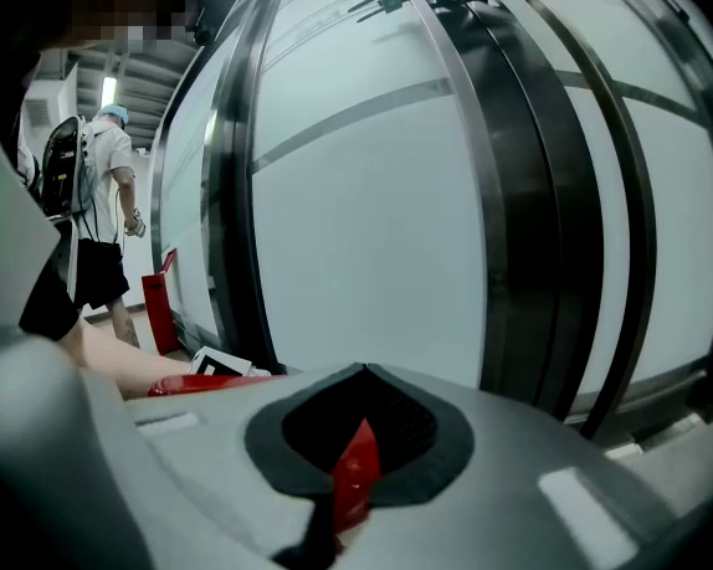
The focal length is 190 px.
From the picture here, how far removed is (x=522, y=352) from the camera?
0.836ft

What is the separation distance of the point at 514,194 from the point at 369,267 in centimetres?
28.1

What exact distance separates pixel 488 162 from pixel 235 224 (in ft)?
2.180

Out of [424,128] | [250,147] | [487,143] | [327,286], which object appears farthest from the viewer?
[250,147]

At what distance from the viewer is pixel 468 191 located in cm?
24.2

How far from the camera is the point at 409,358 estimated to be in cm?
35.3

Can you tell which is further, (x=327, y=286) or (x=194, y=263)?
(x=194, y=263)

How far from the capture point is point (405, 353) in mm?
354

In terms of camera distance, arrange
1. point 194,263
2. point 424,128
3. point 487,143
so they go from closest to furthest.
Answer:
point 487,143 → point 424,128 → point 194,263

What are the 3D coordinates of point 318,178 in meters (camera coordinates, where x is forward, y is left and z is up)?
(0.369, 0.085, 0.231)

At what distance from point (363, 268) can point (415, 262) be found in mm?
102

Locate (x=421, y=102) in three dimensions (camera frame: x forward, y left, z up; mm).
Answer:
(237, -113, 326)

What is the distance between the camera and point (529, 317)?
241 millimetres

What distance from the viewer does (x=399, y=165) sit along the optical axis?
0.285 m

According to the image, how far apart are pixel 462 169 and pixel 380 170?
142 mm

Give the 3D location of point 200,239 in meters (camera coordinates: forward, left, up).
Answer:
(0.586, 0.589, 0.162)

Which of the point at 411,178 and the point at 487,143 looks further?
the point at 411,178

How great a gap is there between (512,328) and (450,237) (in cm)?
19.2

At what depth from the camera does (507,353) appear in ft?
0.883

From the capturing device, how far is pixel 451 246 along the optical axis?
27.5 centimetres

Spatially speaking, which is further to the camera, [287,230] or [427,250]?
[287,230]

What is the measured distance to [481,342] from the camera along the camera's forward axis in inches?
10.96

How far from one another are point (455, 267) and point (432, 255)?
42mm
